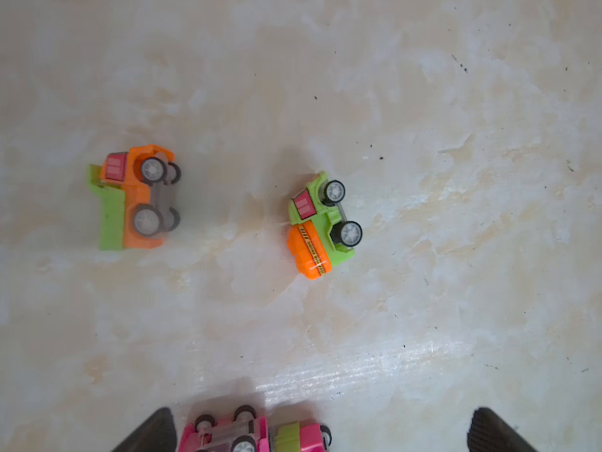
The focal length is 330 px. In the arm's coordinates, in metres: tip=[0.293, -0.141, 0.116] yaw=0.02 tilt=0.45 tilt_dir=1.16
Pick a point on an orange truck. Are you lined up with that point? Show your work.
Orange truck: at (134, 177)
Where the gripper would land: (286, 314)
Offset right in the image ≈ -0.072 m
Offset up in the image ≈ 0.073 m
Image right, in the arm's axes = (cos(yaw), sin(yaw)) = (cos(0.02), sin(0.02)) = (1.000, 0.020)
Image up, in the arm's axes = (-sin(yaw), cos(yaw)) = (-0.020, 1.000)
Move = offset right × image right + offset up × image up = -0.072 × (1.000, 0.020) + 0.073 × (-0.020, 1.000) = (-0.073, 0.072) m
Goal = tip + move = (0.293, -0.141) + (-0.073, 0.072) = (0.220, -0.069) m
Distance to move = √((-0.073)² + 0.072²) = 0.103 m
Lined up (within 0.02 m)? 0.103 ≥ 0.02, so no
